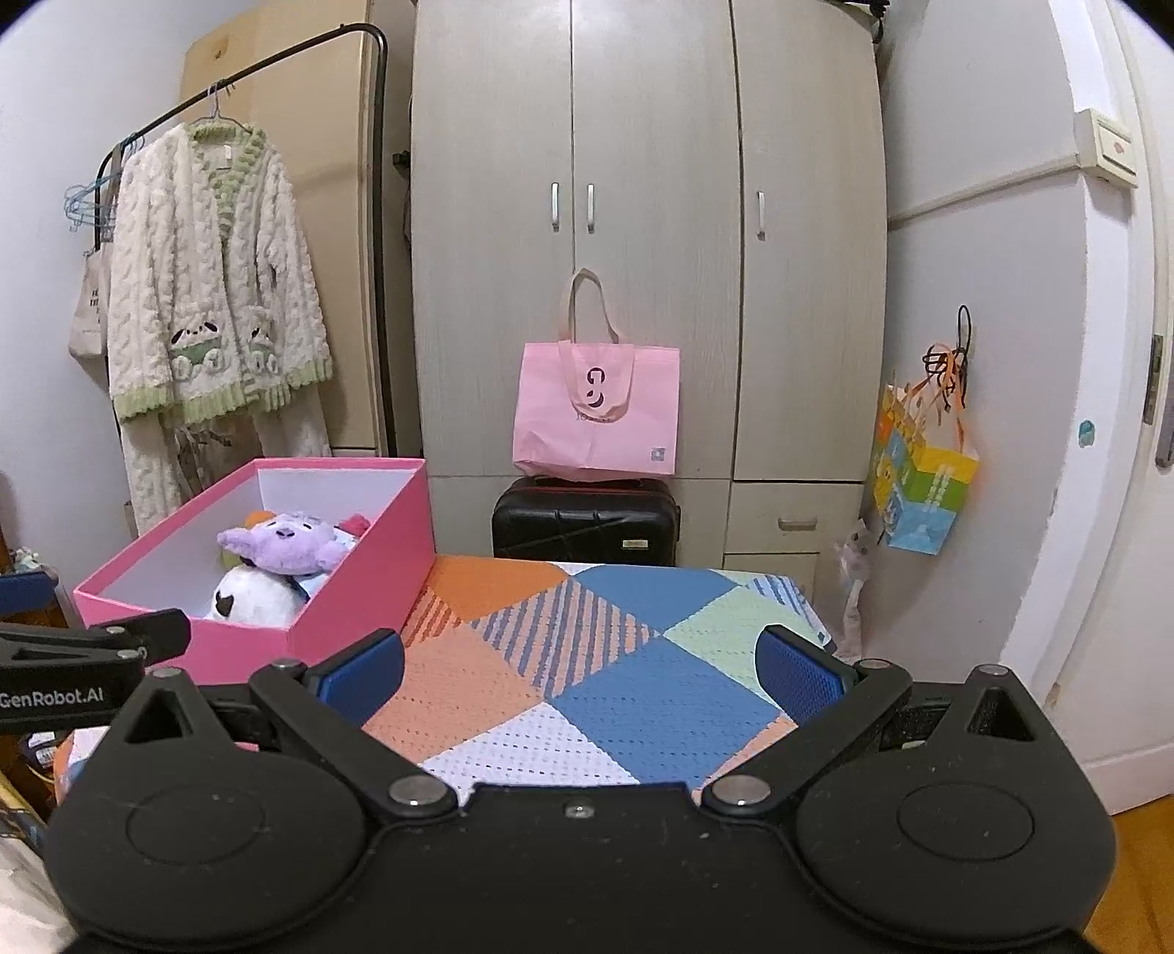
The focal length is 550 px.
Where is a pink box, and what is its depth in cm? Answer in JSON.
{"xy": [173, 564], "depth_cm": 37.5}
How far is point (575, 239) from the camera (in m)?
1.02
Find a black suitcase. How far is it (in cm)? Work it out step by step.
Location: (617, 521)
Endpoints: (492, 516), (679, 523)
Size in the image = √((679 − 492)² + (523 − 516)²) = 187 px
Actual size ≈ 35.2 cm
Distance = focal length × actual size / size in the image = 550 × 35.2 / 187 = 103.5 cm
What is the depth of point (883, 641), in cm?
105.0
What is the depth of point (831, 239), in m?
0.98
